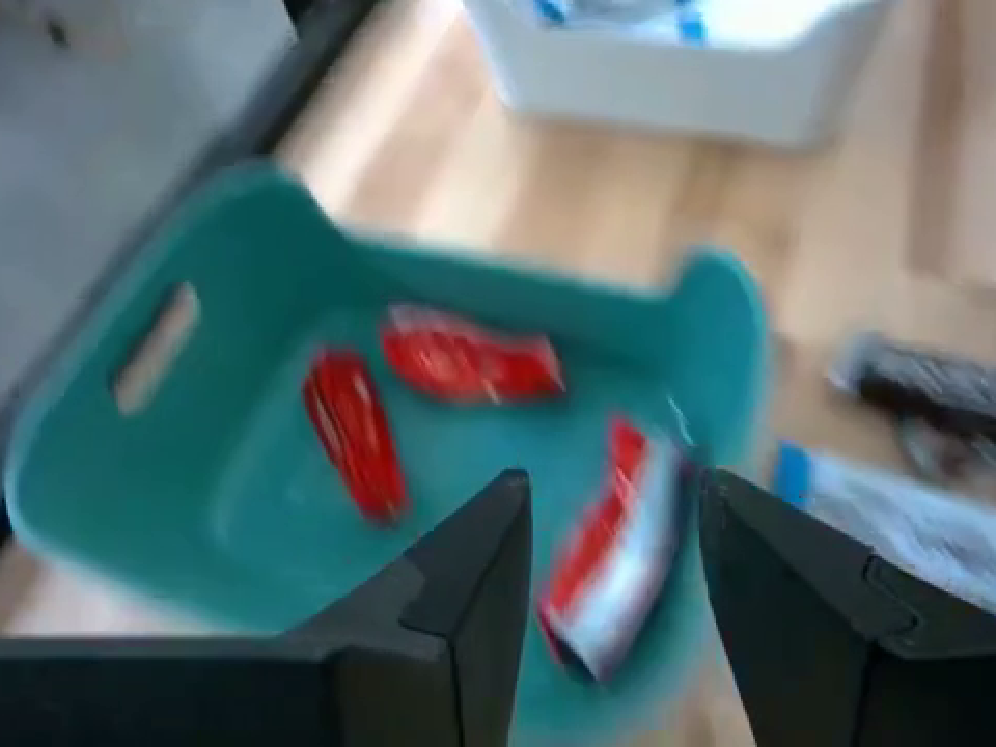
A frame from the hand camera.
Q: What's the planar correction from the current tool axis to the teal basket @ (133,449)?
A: left 15.5 centimetres; down 4.5 centimetres
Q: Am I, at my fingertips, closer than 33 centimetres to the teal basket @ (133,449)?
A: yes
